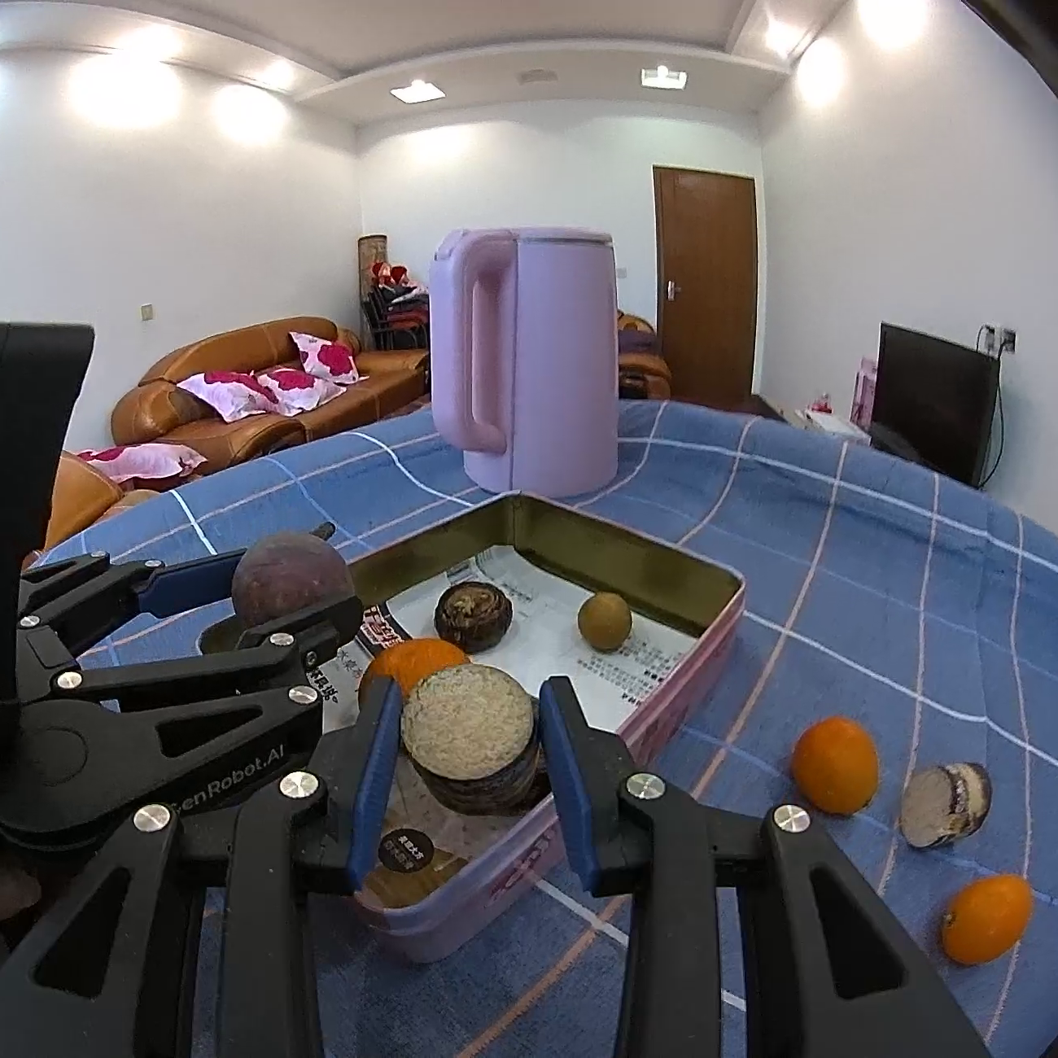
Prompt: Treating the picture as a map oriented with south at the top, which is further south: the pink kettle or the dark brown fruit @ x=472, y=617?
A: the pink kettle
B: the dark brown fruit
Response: A

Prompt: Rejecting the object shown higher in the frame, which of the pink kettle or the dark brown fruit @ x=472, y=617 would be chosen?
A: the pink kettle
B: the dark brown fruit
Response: B

